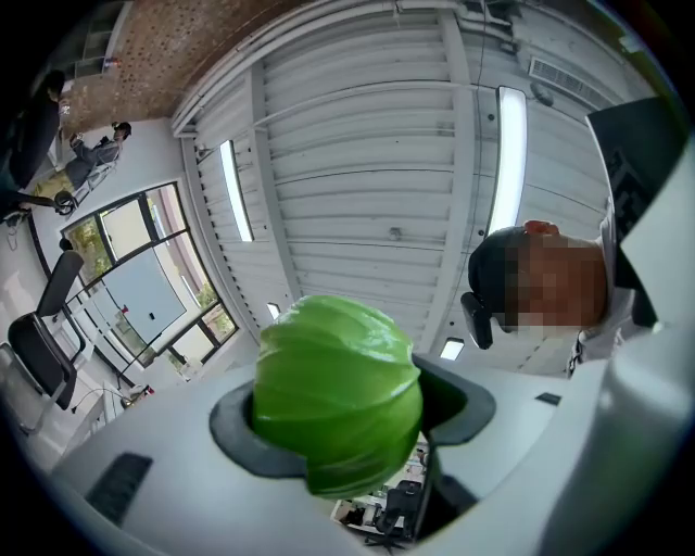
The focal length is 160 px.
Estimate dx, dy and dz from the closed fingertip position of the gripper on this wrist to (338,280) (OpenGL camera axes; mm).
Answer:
(-152, 26, -1947)

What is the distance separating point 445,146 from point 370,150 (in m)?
0.621

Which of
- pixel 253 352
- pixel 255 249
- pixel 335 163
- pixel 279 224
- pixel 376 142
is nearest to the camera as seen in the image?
pixel 376 142

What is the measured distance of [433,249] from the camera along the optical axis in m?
1.461

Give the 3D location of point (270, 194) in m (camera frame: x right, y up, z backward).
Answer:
(-0.874, 0.930, -1.610)

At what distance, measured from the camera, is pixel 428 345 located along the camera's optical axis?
2.003 meters

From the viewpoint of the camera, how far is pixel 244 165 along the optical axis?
1.618 m

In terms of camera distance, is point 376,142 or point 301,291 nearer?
point 376,142

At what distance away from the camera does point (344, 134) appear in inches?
46.19

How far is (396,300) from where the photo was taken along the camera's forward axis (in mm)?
1906

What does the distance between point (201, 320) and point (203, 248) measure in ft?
4.911

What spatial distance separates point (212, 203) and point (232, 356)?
10.762 ft

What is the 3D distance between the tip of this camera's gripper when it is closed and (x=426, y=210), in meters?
1.520

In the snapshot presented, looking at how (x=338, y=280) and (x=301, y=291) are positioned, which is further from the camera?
(x=301, y=291)

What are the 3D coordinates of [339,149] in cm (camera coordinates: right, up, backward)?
(-9.4, 117.1, -126.2)

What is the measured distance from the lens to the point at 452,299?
163.5cm

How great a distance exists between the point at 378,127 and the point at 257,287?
2949 mm

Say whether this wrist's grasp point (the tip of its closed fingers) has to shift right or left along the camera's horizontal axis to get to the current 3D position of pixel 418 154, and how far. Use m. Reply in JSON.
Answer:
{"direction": "right", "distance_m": 0.552}

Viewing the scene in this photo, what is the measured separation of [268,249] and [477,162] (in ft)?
8.428

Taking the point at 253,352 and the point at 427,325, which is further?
the point at 253,352

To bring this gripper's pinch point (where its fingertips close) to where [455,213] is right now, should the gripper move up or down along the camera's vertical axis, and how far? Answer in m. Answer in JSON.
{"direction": "up", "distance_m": 0.601}

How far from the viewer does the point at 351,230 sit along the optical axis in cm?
165.0

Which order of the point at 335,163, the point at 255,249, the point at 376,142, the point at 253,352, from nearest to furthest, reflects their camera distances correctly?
the point at 376,142
the point at 335,163
the point at 255,249
the point at 253,352

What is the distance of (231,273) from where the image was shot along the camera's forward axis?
9.642 feet

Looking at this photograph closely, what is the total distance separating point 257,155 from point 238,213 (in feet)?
2.156

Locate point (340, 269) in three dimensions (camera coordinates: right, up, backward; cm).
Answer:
(-11.1, 10.4, -195.7)

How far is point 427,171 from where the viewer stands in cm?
114.2
